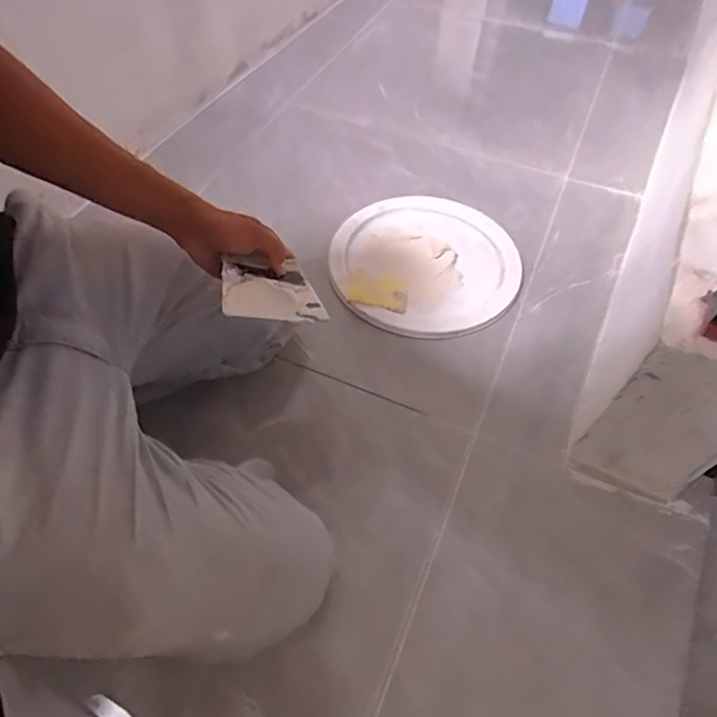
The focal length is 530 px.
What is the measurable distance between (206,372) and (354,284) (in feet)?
0.887

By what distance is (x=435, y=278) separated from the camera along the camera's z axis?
849mm

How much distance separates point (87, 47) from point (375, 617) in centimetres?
109.9

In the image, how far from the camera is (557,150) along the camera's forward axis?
1.139m

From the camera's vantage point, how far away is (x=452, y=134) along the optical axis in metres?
1.097

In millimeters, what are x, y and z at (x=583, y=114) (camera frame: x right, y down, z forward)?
(495, -538, 1165)

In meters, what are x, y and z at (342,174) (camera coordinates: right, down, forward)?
(-0.031, -0.354, 1.018)

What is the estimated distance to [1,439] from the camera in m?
0.377

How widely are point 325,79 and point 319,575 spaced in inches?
44.27

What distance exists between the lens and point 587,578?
0.593m

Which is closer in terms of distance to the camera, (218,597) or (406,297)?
(218,597)

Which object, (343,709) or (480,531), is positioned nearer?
(343,709)

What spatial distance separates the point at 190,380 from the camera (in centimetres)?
66.5

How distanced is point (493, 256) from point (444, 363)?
0.763 feet

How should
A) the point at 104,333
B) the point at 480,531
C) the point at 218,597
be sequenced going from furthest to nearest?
the point at 480,531 → the point at 104,333 → the point at 218,597

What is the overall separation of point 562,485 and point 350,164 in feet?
2.337

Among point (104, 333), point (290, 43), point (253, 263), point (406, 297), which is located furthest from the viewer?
point (290, 43)

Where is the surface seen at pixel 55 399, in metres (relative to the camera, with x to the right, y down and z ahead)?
(-0.237, 0.032, 0.414)

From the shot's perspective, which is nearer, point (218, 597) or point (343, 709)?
point (218, 597)

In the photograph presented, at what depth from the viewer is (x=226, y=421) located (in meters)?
0.675

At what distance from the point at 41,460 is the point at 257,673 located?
12.60 inches

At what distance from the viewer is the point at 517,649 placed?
0.550 m

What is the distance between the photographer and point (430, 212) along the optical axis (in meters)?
0.923
